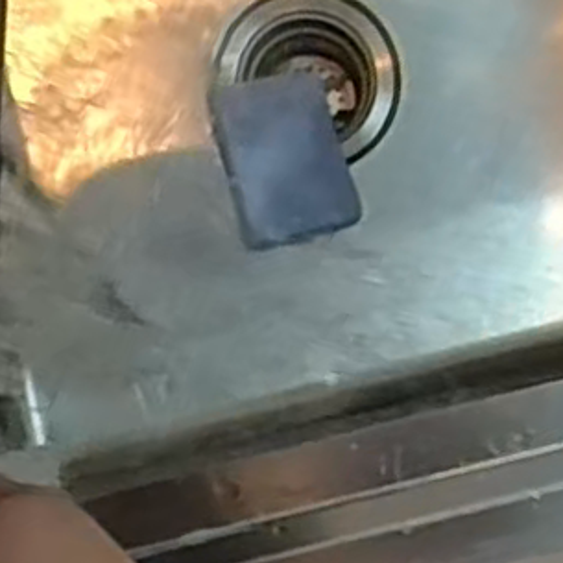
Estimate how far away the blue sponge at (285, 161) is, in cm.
70.6
